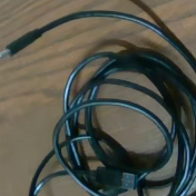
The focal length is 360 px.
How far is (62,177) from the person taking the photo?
0.352m

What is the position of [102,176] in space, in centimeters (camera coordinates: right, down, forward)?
(0.5, 6.5, 30.0)

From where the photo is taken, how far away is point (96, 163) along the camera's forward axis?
32.4cm

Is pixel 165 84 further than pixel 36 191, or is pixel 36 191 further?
pixel 36 191

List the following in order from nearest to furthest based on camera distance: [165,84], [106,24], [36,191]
[165,84] → [106,24] → [36,191]

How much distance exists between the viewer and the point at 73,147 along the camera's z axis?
325 mm

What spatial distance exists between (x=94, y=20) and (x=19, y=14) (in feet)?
0.283

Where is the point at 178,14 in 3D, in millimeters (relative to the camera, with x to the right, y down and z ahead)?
(59, -60, 259)

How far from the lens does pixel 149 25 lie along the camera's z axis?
26.8cm

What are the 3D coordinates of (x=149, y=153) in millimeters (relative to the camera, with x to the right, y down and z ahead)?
(43, 45, 290)

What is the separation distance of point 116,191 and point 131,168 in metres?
0.023

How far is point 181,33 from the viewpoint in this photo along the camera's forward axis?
0.854 ft

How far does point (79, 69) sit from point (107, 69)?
2.4cm

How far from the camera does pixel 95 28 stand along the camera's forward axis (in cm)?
30.5

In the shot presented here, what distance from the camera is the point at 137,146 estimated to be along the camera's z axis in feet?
0.971

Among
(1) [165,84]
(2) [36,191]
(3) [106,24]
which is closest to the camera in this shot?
(1) [165,84]

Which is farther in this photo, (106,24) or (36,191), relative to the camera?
(36,191)

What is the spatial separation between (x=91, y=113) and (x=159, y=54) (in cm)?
8.4

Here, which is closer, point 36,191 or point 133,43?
point 133,43

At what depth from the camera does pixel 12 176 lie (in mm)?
394

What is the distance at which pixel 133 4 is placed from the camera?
0.281 m

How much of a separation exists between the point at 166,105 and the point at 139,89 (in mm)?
26

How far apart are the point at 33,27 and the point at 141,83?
12.3 cm
